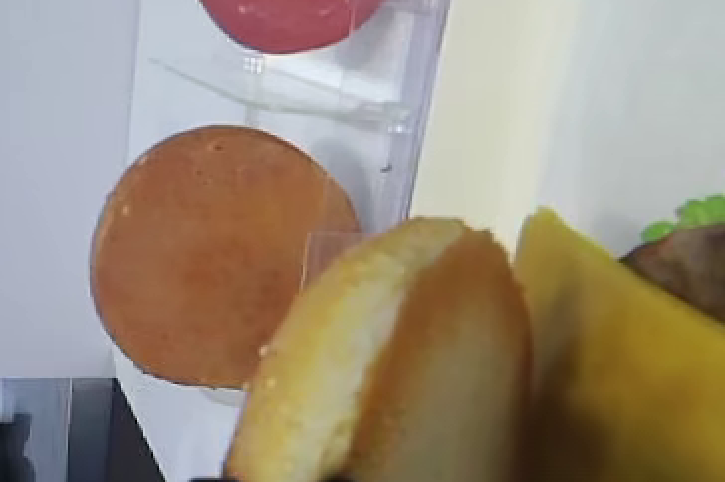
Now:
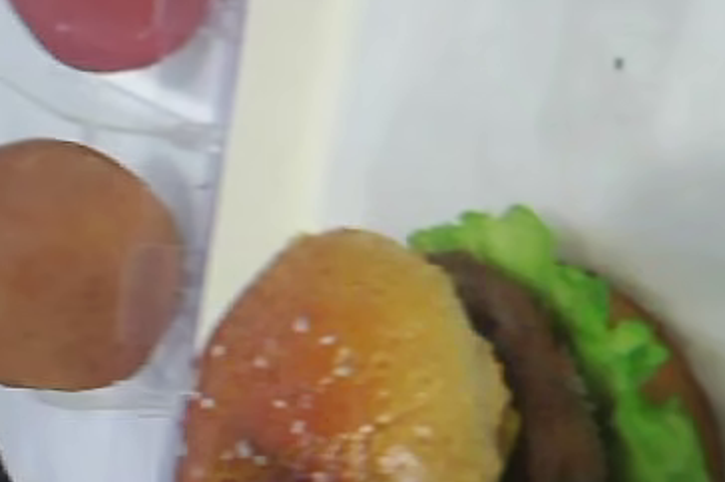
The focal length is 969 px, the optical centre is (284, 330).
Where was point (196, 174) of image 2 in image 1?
[378, 157]
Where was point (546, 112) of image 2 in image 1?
out of view
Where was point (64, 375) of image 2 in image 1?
[239, 372]
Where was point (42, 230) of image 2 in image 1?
[219, 220]
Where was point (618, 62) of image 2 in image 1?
out of view
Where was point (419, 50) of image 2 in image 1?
[666, 1]
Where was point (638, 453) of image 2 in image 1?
out of view
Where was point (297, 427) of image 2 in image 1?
moved
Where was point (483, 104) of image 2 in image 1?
out of view
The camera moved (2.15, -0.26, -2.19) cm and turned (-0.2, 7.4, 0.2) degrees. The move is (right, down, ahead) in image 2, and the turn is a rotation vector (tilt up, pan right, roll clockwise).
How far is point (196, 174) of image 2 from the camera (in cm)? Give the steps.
Same point in image 1: (378, 157)
Lens distortion: small
Corrected for the turn = (378, 157) rotated by (0.2, -7.4, -0.2) degrees = (252, 154)
Shift in x = 252 − 196 = 56 px
Pixels from centre = 252 − 284 = -32 px
Depth = (focal length × move right − pixels from centre × move ahead) / shift = (969 × 2.15 − (-32) × (-2.19)) / 56 = (2083.35 − 70.08) / 56 = 2013.27 / 56 = 36.0 cm
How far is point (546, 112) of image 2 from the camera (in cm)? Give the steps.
Same point in image 1: out of view, so can't triangulate
Depth by eye ≈ 20.8 cm
